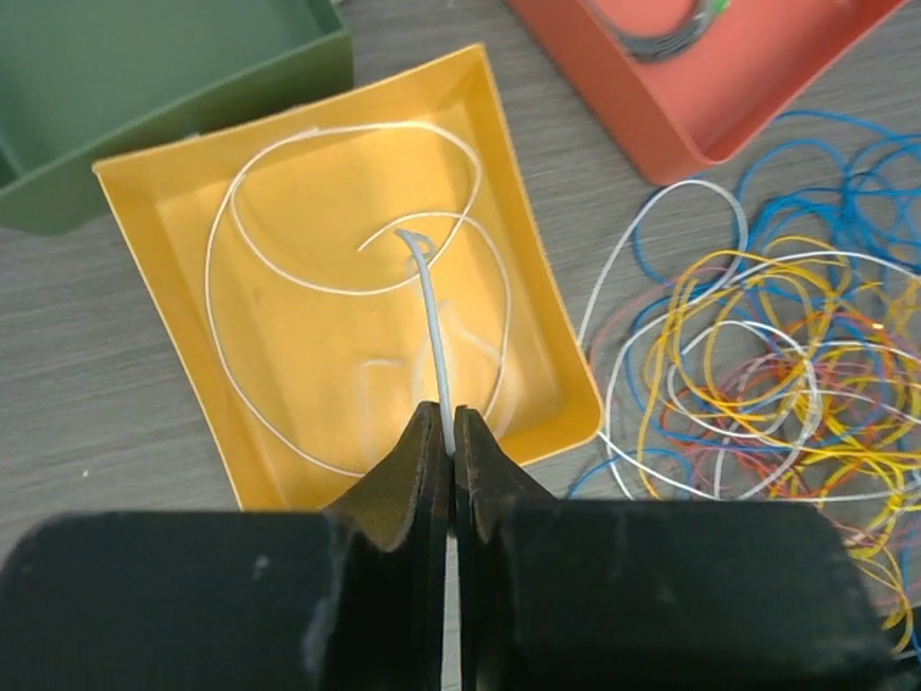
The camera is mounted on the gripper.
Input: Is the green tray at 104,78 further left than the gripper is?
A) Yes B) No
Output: A
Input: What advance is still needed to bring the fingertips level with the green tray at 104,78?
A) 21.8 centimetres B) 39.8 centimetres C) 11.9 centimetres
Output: A
